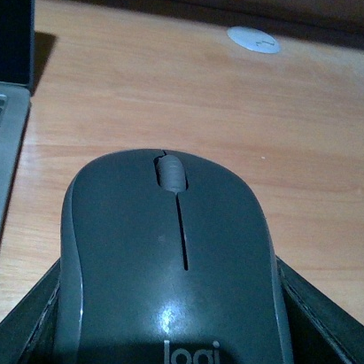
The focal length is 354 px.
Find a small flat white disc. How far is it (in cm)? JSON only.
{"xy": [252, 39], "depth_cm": 44.4}
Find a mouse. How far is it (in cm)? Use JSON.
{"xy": [171, 273], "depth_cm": 7.6}
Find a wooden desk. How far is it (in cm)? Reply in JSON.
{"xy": [224, 122], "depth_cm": 29.9}
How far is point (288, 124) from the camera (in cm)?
31.5
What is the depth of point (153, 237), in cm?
8.2
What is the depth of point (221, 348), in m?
0.069
